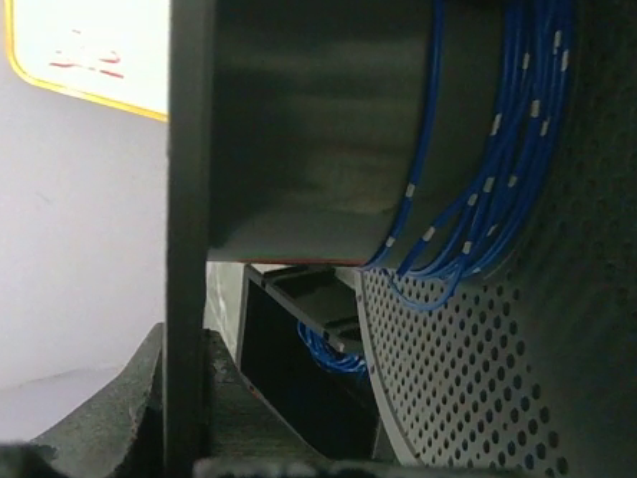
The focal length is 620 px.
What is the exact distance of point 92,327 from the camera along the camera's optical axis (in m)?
0.77

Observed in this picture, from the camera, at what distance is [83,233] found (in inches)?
25.69

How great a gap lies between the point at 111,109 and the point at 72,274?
219 millimetres

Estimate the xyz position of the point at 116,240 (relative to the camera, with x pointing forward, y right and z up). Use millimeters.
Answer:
(685, -231, -1)

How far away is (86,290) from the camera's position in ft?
2.35

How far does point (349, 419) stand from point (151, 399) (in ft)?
1.58

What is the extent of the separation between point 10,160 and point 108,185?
10.7cm

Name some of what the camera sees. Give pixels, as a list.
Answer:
- cable (495,152)

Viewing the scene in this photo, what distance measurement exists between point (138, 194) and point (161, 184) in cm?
2.8

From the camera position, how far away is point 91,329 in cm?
76.9

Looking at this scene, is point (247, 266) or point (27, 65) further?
point (247, 266)

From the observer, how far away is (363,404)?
57.0 centimetres

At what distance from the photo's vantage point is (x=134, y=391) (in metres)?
0.10

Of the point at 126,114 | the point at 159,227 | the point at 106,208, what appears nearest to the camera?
the point at 126,114

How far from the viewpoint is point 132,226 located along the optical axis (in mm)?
685

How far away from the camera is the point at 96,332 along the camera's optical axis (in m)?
0.78

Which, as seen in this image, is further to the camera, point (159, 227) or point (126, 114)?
point (159, 227)

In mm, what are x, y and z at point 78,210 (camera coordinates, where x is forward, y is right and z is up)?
(629, -255, 31)
